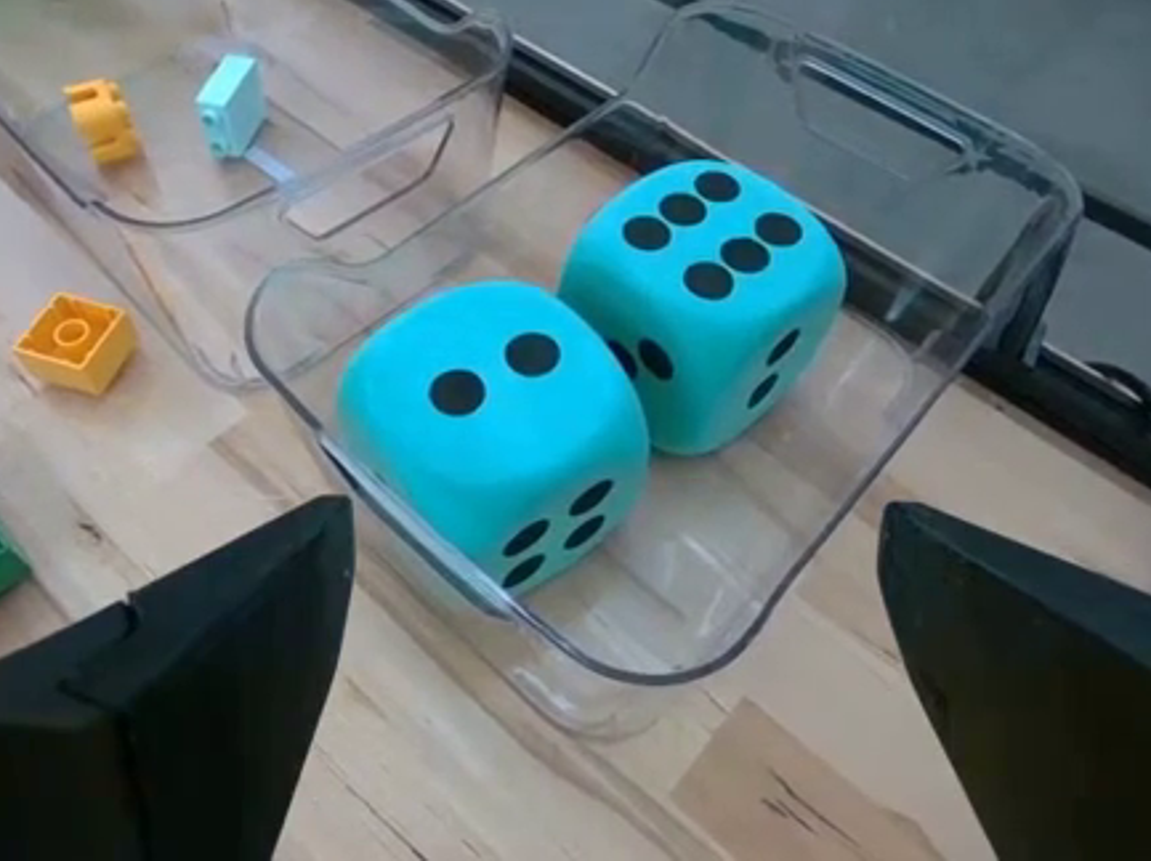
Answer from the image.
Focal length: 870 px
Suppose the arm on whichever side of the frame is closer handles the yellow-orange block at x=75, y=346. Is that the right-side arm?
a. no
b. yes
a
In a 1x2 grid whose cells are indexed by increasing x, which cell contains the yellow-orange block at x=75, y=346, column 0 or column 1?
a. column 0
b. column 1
a
